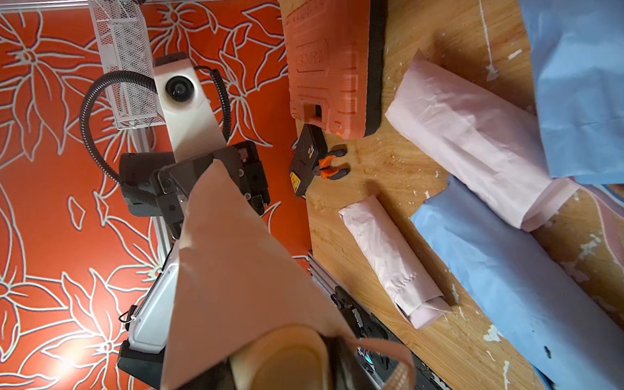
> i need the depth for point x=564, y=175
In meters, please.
Approximately 0.18 meters
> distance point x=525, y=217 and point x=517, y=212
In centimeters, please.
Approximately 1 centimeter
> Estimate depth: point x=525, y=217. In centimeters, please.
Approximately 23 centimeters
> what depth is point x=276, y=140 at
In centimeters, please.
Approximately 81 centimeters
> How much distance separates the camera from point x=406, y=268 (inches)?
Approximately 14 inches
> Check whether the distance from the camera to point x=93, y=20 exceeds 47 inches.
No
